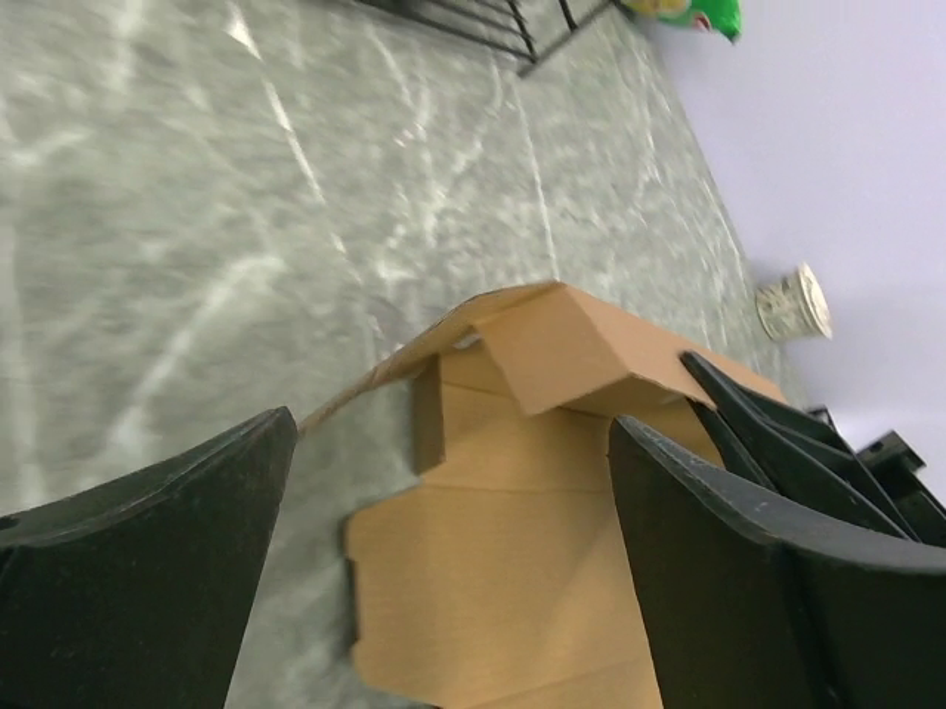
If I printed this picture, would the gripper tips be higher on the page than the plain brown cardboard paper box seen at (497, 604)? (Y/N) Y.
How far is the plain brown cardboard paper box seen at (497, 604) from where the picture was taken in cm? Maybe 26.1 cm.
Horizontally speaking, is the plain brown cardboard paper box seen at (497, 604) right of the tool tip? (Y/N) Y
